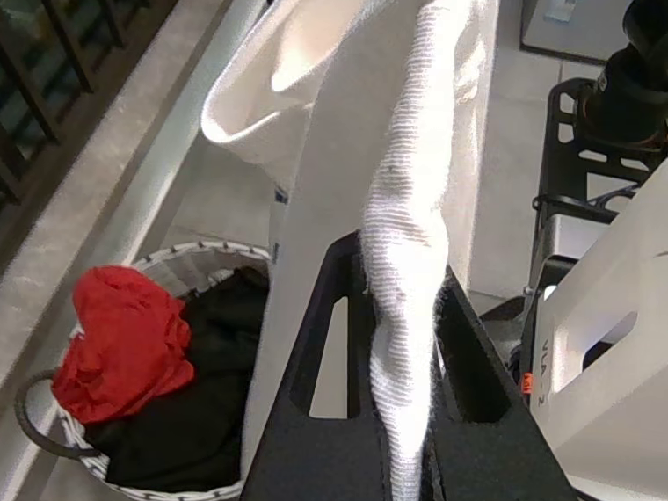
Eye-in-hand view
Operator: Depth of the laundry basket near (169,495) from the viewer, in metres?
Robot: 0.668 metres
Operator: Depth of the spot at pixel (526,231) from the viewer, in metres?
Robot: 1.171 metres
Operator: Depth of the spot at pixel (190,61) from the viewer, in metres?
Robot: 1.112 metres
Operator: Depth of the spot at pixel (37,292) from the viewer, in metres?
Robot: 0.832 metres
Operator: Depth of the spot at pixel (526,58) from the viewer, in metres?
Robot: 1.449 metres
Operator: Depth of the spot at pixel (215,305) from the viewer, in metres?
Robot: 0.768 metres
